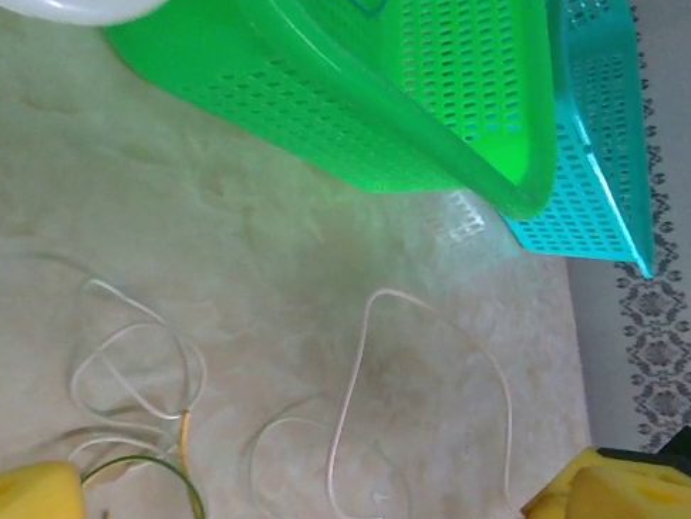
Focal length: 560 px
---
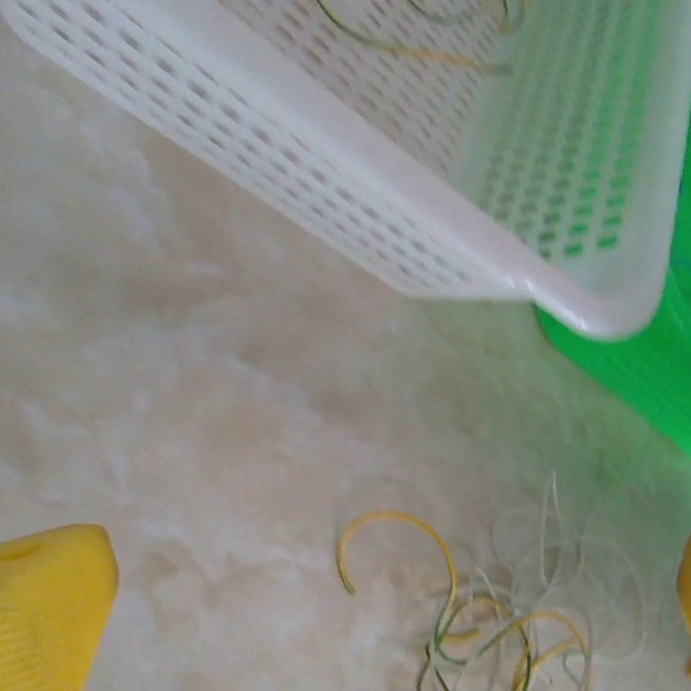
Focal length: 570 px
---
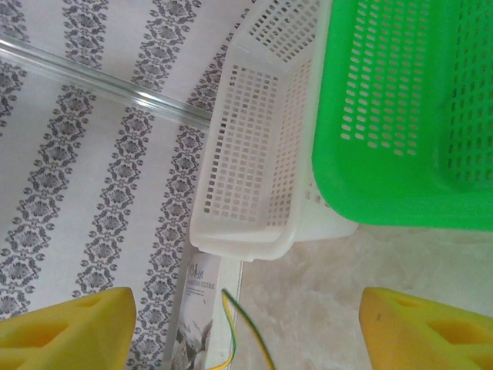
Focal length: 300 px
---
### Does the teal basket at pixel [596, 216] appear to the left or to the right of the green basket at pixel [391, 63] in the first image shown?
right

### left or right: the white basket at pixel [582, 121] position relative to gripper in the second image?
right

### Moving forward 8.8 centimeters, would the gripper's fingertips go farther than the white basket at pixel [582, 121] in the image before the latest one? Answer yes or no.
no

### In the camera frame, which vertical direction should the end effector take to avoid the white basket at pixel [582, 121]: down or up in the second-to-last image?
down

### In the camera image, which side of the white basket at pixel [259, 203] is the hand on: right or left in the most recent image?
left

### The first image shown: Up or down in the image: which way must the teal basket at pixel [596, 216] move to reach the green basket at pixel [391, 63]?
up

